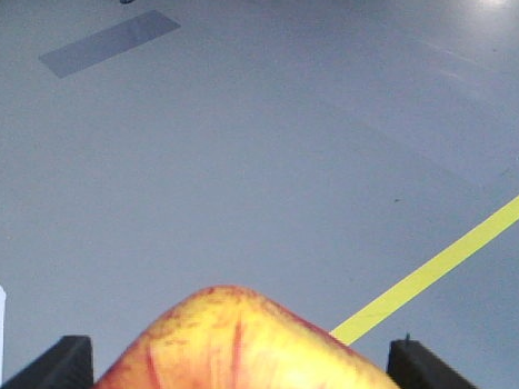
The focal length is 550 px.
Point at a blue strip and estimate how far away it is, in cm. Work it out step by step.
Position in the image: (90, 51)
Edges: (49, 68), (168, 18)
Span in the image = sqrt((168 - 49)^2 + (68 - 18)^2) = 129 px
True span ≈ 59.9 cm
Distance = focal length * true span / span in the image = 550 * 59.9 / 129 = 255.4 cm
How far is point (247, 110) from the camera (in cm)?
200.8
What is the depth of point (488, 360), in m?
1.238
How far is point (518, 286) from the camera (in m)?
1.365
